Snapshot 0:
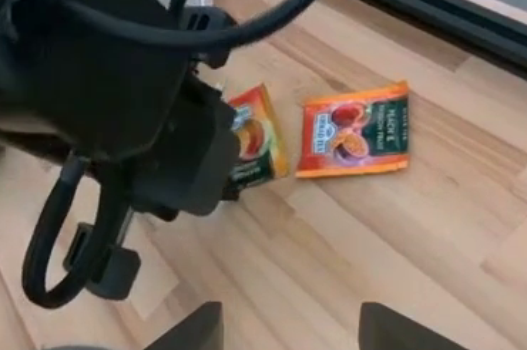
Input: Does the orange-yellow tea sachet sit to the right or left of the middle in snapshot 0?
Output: Right
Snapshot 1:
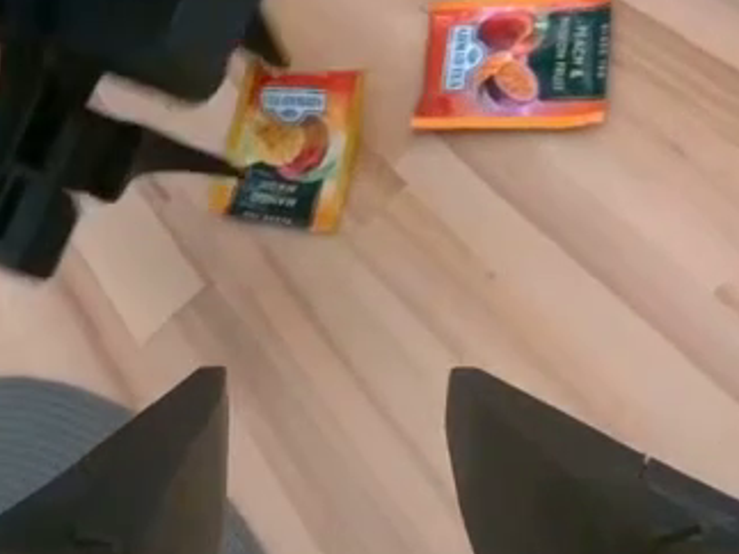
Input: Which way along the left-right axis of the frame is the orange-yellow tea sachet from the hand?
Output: Right
